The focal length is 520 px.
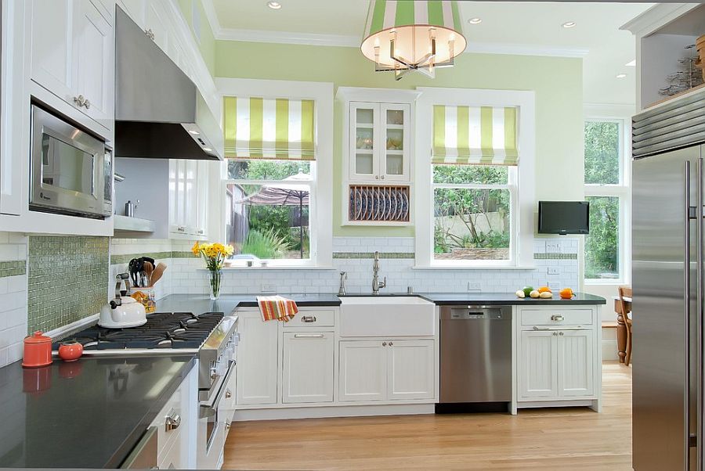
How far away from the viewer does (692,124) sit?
2254 millimetres

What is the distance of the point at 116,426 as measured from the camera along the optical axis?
1.14 meters

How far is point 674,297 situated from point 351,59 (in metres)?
2.94

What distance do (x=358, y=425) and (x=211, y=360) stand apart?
183cm

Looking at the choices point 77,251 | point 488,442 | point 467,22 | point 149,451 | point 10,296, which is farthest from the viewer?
point 467,22

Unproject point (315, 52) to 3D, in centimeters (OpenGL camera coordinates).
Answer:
(-30, 148, -420)

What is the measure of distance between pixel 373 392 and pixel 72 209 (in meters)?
2.64

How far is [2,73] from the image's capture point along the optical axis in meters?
1.09

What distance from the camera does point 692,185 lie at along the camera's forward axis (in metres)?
2.23

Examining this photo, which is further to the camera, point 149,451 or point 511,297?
point 511,297

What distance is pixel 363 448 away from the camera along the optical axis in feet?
10.1

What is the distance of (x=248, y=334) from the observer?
352 cm

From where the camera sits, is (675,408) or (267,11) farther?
(267,11)

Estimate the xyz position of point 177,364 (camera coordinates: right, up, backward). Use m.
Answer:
(-0.58, -0.43, -1.74)

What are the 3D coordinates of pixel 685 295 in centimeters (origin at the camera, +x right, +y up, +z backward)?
(144, -26, -226)

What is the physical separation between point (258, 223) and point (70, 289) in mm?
2088

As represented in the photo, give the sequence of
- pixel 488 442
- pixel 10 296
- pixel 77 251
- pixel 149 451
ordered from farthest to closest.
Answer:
1. pixel 488 442
2. pixel 77 251
3. pixel 10 296
4. pixel 149 451

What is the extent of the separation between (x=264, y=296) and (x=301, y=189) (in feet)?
3.19

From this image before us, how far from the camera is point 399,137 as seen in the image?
4.12 meters

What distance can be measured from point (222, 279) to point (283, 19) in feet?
6.62

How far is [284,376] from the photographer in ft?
11.7

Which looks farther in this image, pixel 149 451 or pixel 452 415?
pixel 452 415

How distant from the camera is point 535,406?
12.5 feet
